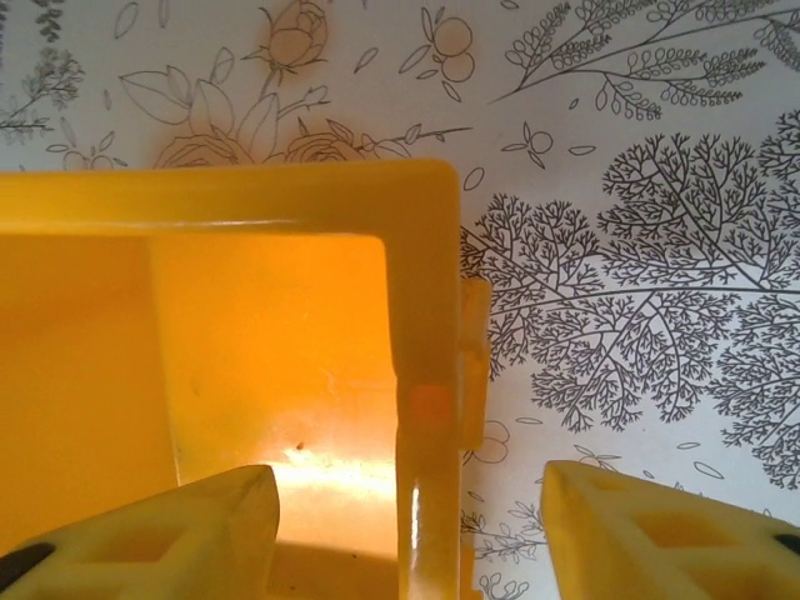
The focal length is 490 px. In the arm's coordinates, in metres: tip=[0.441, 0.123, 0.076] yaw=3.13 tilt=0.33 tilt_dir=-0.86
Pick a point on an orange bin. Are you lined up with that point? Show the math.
Orange bin: pixel (206, 321)
Going straight down, the gripper lands at: (409, 485)
Offset right in the image ≈ -0.079 m
Offset up in the image ≈ 0.016 m
Image right, in the arm's axes = (cos(yaw), sin(yaw)) = (cos(3.13), sin(3.13)) = (-1.000, 0.012)
Image up, in the arm's axes = (-sin(yaw), cos(yaw)) = (-0.012, -1.000)
Move = offset right × image right + offset up × image up = -0.079 × (-1.000, 0.012) + 0.016 × (-0.012, -1.000) = (0.079, -0.017) m
Goal = tip + move = (0.441, 0.123) + (0.079, -0.017) = (0.520, 0.106) m
Distance to move = √(0.079² + (-0.017)²) = 0.081 m
Lined up (within 0.02 m)? 0.081 ≥ 0.02, so no
